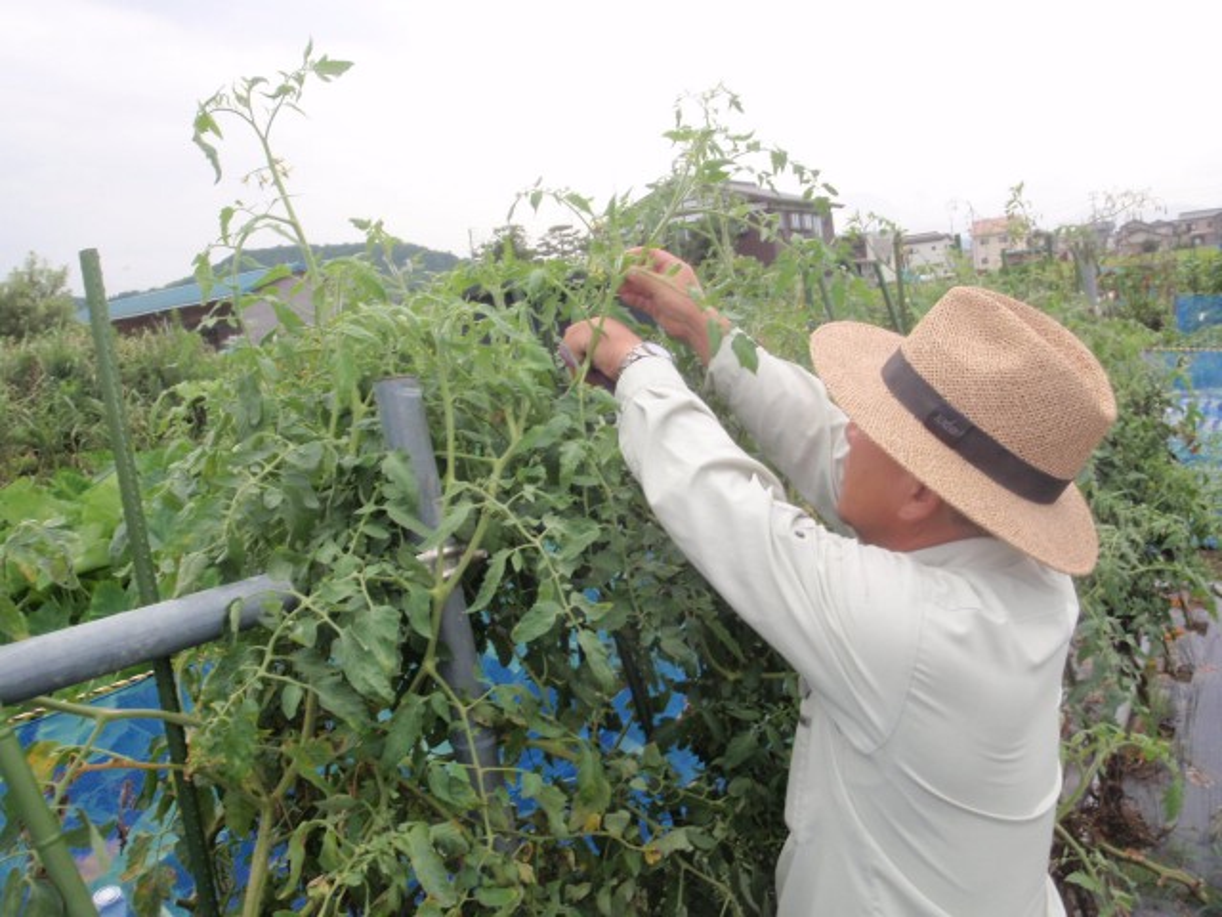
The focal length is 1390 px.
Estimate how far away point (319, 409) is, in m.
1.314
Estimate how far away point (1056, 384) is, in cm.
135.1
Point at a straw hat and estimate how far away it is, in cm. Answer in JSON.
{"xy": [982, 413], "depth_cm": 135.6}
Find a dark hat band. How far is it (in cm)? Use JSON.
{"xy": [967, 436], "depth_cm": 136.1}
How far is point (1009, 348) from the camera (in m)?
1.375
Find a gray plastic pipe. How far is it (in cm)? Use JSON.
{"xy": [455, 606], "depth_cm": 129.2}
